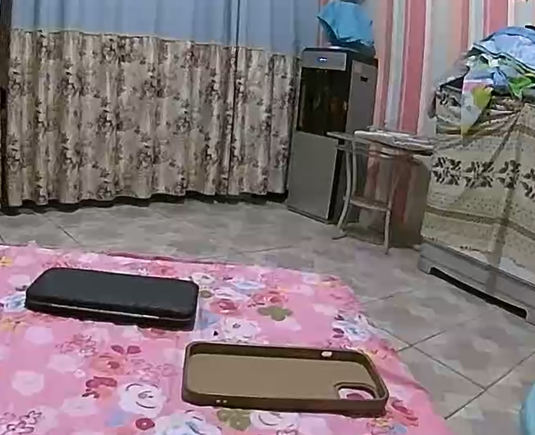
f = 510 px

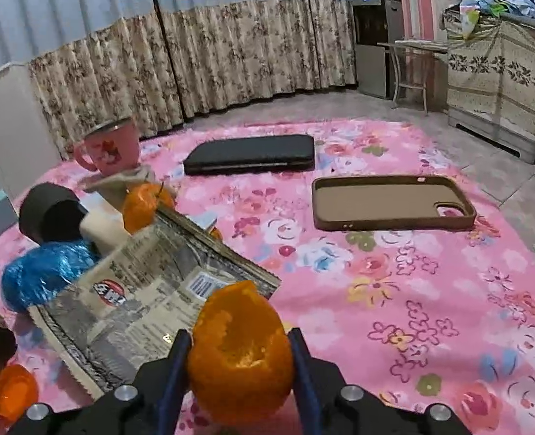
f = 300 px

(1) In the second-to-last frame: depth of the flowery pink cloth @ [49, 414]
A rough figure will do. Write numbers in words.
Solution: Twenty-seven centimetres
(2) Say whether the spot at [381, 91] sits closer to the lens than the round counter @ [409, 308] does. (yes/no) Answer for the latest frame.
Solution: No
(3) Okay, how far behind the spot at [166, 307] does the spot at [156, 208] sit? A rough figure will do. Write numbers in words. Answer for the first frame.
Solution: Two hundred thirty-four centimetres
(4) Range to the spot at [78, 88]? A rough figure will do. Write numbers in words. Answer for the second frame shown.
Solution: One hundred seventy-nine centimetres
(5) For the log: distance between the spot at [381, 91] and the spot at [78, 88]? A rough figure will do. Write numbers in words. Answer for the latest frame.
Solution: Two hundred fifty-one centimetres
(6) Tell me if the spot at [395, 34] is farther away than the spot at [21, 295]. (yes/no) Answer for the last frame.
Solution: Yes
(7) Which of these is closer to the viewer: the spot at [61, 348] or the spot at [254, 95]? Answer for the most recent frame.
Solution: The spot at [61, 348]
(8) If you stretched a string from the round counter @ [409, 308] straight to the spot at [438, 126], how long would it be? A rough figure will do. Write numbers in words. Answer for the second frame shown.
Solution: Two hundred fifteen centimetres
